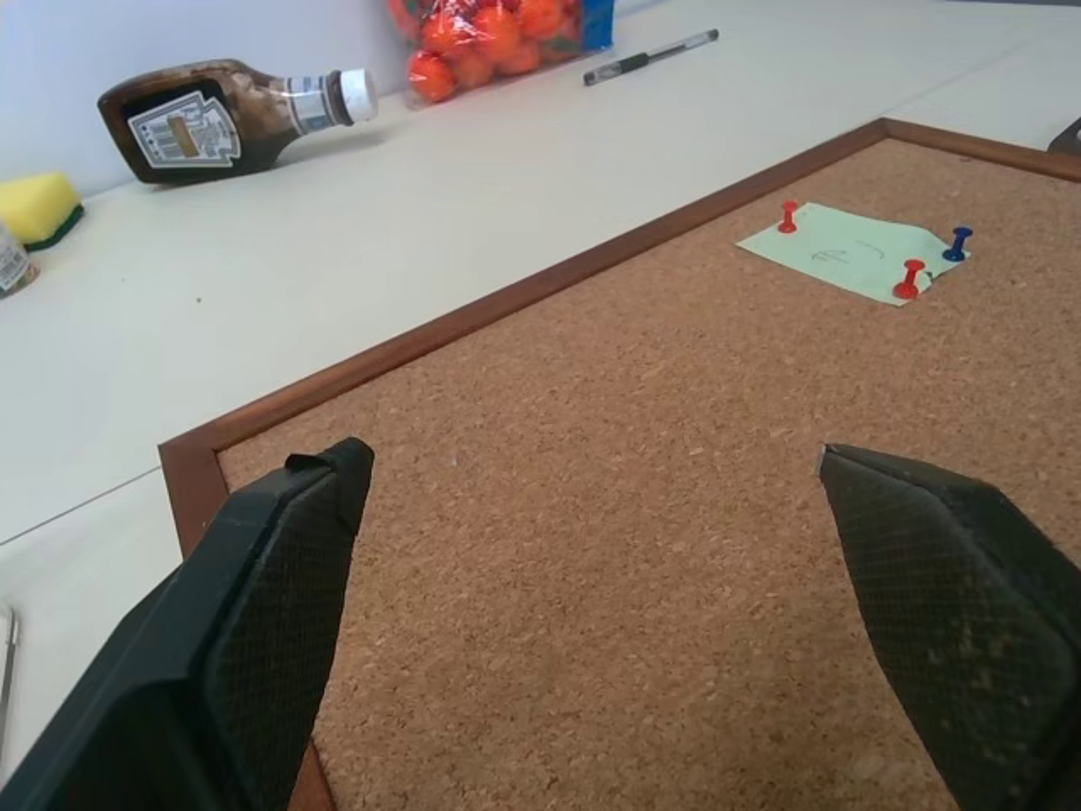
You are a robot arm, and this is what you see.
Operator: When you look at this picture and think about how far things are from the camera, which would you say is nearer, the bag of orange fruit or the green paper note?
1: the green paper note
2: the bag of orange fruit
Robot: 1
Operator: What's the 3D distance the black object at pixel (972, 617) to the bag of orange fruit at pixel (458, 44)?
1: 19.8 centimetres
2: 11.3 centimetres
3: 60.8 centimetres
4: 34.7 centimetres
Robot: 3
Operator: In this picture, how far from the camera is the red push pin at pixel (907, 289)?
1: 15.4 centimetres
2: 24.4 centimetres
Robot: 2
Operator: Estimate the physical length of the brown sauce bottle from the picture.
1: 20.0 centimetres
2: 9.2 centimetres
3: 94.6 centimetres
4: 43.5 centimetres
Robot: 1
